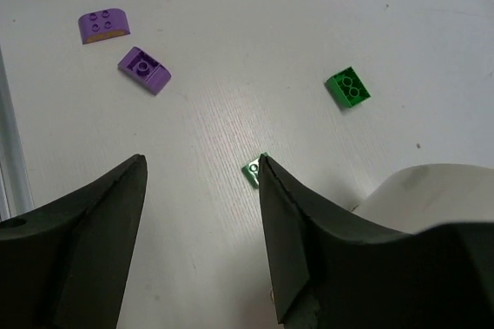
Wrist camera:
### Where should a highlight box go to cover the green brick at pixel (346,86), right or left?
right

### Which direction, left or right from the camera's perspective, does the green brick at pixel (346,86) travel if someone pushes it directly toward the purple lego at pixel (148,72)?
left

